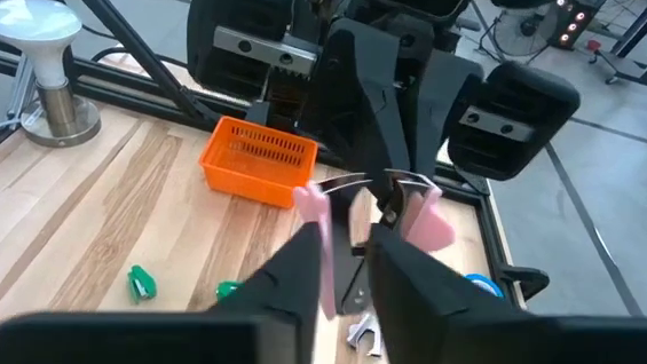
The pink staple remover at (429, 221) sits 12.3 cm from the camera.
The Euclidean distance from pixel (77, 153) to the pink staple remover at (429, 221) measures 54.8 cm.
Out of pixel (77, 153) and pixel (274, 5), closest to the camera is pixel (274, 5).
